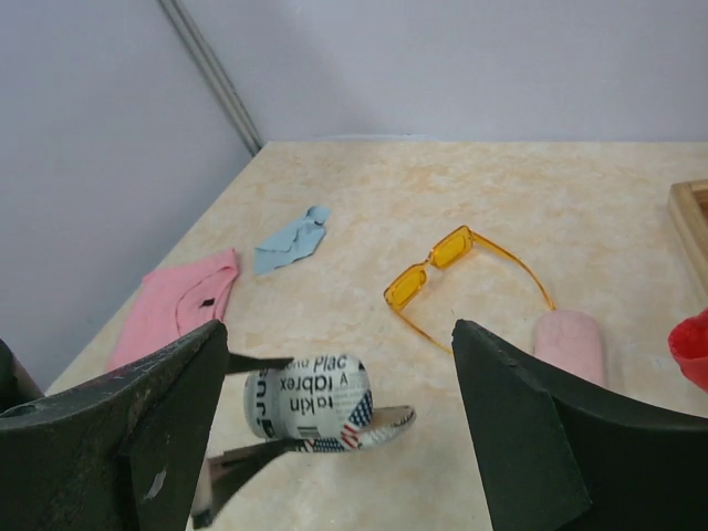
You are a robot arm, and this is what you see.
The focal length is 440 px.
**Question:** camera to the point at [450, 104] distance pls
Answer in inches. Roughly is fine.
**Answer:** about 28 inches

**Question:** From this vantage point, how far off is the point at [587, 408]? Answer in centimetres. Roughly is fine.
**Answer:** about 7 centimetres

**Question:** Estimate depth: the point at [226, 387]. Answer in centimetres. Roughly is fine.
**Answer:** about 57 centimetres

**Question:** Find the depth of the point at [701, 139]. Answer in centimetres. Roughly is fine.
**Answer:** about 57 centimetres

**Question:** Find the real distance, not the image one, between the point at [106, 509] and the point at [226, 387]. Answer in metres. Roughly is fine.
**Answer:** about 0.53 metres

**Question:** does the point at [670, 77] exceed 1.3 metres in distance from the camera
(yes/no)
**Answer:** no

